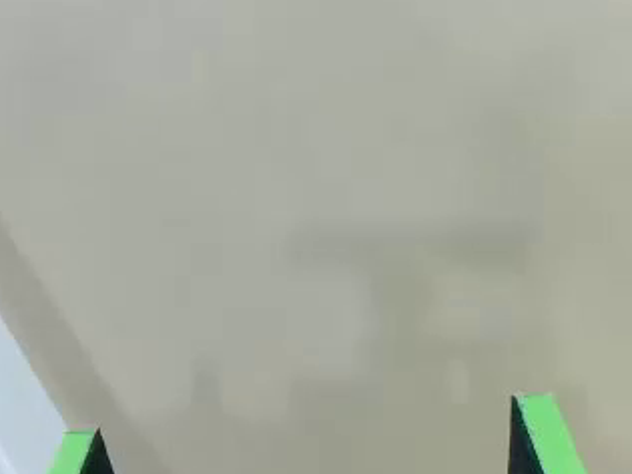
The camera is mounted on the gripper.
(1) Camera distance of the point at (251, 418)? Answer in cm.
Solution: 25.0 cm
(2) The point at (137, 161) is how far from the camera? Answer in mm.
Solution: 264 mm
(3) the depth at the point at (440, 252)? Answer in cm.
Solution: 24.7 cm
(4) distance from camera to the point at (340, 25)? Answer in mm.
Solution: 259 mm
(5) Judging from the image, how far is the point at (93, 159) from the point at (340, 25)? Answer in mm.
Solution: 106 mm
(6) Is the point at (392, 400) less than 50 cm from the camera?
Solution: yes
